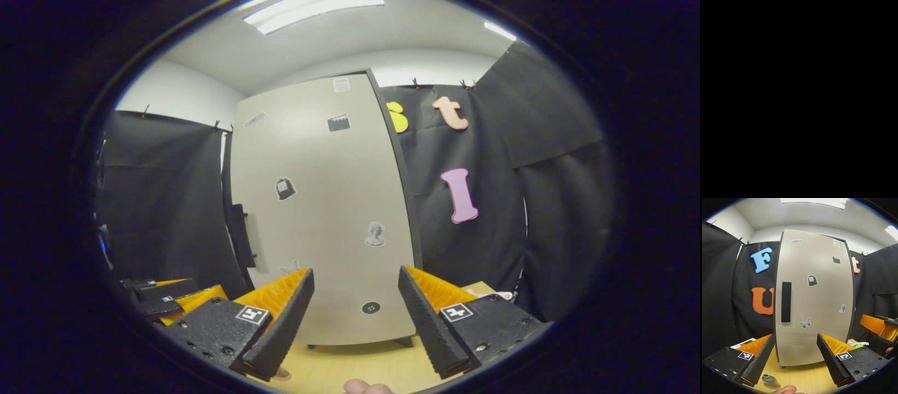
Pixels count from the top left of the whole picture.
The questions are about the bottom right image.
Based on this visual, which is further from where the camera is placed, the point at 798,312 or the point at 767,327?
the point at 767,327

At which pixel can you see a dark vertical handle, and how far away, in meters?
(786, 301), 0.304 meters

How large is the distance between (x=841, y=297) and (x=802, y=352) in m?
0.323

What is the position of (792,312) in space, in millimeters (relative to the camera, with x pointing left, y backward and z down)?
(26, -311, 68)

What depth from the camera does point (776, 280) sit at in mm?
310

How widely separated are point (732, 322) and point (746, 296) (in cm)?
35.8

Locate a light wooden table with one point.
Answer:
(804, 379)

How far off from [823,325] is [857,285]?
2.747ft

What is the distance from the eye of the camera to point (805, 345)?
31.5cm

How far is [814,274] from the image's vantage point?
1.075ft

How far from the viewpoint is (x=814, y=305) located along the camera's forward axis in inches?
12.72

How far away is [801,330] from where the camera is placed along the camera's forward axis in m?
0.314

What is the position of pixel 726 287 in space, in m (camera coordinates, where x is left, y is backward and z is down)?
(0.703, -0.605, -0.097)

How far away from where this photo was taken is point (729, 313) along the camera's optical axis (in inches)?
25.27

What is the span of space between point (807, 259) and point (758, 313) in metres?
0.705

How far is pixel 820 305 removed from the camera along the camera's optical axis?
0.326 m

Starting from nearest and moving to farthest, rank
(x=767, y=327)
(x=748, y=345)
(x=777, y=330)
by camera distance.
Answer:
1. (x=748, y=345)
2. (x=777, y=330)
3. (x=767, y=327)

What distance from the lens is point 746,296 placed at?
75.1cm

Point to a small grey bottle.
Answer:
(768, 378)

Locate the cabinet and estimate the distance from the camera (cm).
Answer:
[815,301], 32.4 cm

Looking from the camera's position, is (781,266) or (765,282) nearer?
(781,266)
